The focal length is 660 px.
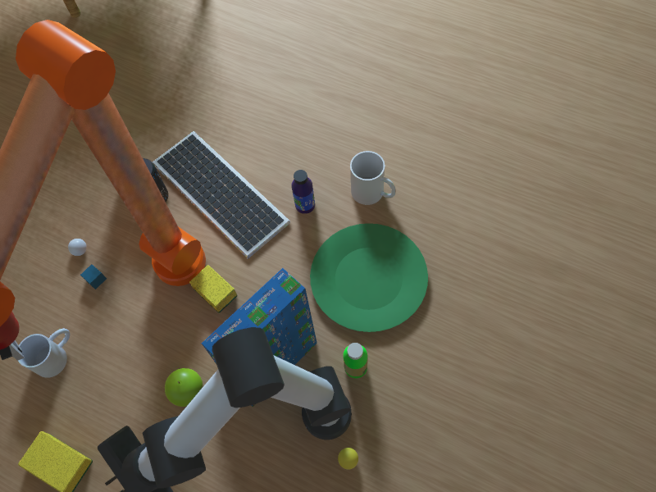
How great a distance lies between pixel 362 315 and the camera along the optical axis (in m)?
1.412

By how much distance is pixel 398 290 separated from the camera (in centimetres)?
143.8

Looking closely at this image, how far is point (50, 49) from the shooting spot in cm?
86.8

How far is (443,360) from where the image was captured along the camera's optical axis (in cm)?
137.0

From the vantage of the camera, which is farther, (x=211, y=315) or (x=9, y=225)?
(x=211, y=315)

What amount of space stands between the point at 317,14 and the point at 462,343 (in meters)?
0.987

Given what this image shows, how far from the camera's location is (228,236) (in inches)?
59.24

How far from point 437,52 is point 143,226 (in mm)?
917

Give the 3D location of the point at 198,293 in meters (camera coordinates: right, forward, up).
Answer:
(-0.287, 1.457, -0.104)

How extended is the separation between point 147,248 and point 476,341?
2.361 feet

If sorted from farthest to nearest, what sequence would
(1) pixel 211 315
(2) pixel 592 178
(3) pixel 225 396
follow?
1. (2) pixel 592 178
2. (1) pixel 211 315
3. (3) pixel 225 396

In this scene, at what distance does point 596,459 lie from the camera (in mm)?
1271

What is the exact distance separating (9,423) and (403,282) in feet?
2.860

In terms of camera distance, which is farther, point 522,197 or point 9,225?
point 522,197

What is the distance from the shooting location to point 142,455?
1.019m

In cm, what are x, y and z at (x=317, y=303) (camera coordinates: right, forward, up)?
(-2.2, 141.9, -12.4)

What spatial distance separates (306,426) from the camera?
4.247 feet

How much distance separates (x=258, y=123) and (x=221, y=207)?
0.258 meters

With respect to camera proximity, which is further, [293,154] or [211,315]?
[293,154]

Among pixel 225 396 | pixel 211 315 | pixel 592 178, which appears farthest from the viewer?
pixel 592 178

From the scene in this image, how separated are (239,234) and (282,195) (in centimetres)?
14.5

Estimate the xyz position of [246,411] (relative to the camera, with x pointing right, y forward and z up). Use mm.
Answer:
(-166, 1345, -336)

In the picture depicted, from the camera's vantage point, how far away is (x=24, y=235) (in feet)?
5.078
